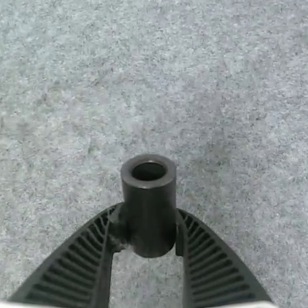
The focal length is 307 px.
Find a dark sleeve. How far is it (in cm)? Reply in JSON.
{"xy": [148, 198], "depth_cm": 10.9}
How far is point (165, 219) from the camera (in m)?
0.12
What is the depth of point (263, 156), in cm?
26.0
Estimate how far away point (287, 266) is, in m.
0.23
